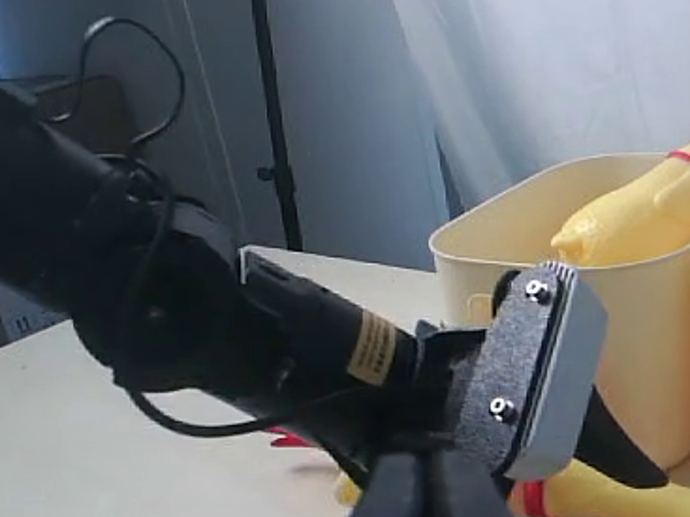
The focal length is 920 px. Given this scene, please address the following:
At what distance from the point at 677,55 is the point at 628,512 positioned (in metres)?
0.527

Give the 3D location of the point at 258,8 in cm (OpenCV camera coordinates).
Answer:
(-11.0, -32.3, 122.1)

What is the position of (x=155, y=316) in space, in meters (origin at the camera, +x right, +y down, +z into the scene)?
(-0.065, 0.020, 0.328)

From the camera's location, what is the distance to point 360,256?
159.6 centimetres

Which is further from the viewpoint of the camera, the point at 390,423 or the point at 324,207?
the point at 324,207

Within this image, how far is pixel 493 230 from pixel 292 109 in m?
0.983

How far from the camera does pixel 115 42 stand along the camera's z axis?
2.169 m

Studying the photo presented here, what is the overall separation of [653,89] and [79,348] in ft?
2.043

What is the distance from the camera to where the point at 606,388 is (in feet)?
1.723

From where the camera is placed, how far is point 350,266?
3.368ft

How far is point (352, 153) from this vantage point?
4.975 feet

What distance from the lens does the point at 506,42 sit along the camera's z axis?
40.94 inches

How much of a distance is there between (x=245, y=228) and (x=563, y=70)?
45.57 inches

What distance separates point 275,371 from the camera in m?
0.345

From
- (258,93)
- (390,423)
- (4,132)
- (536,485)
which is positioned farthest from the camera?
(258,93)

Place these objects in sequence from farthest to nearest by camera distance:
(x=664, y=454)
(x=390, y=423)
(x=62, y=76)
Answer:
(x=62, y=76), (x=664, y=454), (x=390, y=423)

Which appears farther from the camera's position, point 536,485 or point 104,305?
point 536,485

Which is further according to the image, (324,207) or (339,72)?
(324,207)

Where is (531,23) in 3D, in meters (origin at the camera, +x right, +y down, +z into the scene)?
(0.204, -0.257, 1.006)

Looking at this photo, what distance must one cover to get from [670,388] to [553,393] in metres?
0.244

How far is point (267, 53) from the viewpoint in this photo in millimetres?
1233

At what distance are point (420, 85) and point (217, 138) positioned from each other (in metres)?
0.810

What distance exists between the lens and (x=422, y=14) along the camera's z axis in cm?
119.4
